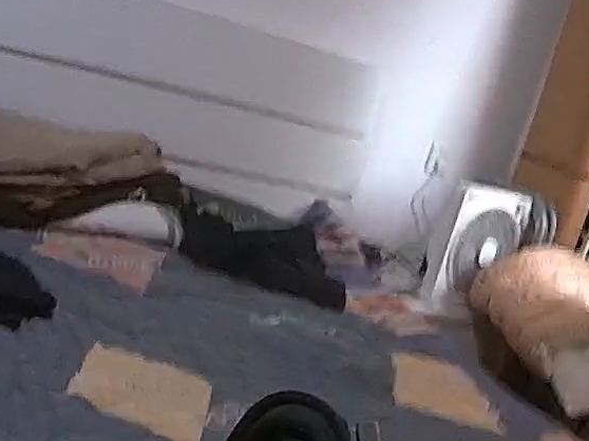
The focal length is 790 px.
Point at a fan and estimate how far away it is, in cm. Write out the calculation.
Location: (487, 222)
Edges: (421, 285), (528, 193)
Size in the image = sqrt((528 - 421)^2 + (285 - 193)^2) = 141 px
True size: about 40.3 cm
Distance = focal length * true size / size in the image = 790 * 40.3 / 141 = 225.8 cm
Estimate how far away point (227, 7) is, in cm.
192.2
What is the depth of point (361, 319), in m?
1.643
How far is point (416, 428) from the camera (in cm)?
118.4
